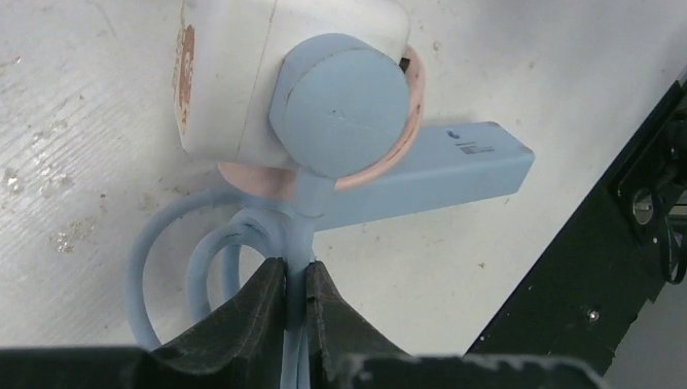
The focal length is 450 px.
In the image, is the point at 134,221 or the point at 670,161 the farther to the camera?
the point at 670,161

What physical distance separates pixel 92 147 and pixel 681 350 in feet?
1.757

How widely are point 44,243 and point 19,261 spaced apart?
13mm

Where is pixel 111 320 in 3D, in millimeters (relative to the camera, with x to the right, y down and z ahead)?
(-109, 59, 199)

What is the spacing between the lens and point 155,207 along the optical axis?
8.22 inches

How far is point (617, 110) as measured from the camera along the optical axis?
392 millimetres

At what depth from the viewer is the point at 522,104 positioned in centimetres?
33.5

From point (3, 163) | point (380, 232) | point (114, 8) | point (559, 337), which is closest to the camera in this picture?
point (3, 163)

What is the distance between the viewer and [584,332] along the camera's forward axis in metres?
0.371

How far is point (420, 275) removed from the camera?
0.289 metres

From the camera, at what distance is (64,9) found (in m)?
0.190

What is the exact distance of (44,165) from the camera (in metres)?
0.186

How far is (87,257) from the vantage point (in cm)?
19.4

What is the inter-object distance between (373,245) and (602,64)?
0.849 ft

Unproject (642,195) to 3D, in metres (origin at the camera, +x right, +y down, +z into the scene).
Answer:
(0.256, 0.001, 0.399)

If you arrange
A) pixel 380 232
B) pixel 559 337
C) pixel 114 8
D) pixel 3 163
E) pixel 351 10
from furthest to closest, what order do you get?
pixel 559 337 > pixel 380 232 > pixel 114 8 > pixel 3 163 > pixel 351 10

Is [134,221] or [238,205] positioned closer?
[134,221]

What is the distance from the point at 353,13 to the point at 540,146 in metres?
0.292

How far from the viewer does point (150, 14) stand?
0.208 m

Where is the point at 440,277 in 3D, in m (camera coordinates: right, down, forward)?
(0.064, 0.055, 0.298)

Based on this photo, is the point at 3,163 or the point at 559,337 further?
the point at 559,337

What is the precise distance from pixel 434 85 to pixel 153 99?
0.173m
